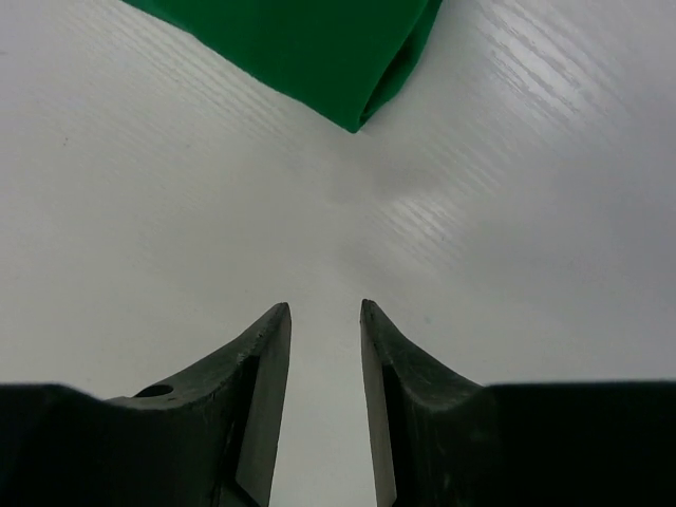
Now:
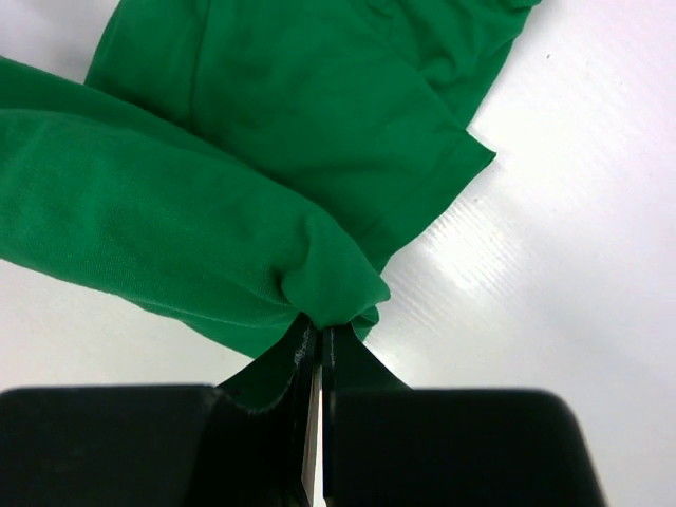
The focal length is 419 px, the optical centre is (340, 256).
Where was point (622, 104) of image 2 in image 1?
out of view
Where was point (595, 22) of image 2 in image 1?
out of view
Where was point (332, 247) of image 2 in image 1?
moved
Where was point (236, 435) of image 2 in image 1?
on the gripper
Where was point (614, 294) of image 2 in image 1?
out of view
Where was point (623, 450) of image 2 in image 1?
out of view
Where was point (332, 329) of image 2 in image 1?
on the gripper
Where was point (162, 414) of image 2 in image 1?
on the gripper
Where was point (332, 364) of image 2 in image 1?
on the gripper
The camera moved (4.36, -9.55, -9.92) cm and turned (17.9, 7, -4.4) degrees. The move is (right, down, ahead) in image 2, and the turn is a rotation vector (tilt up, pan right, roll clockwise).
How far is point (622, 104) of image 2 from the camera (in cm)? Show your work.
In image 1: out of view, so can't triangulate
Estimated depth: about 21.8 cm
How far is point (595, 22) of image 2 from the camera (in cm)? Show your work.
In image 1: out of view, so can't triangulate
Estimated depth: about 21.0 cm
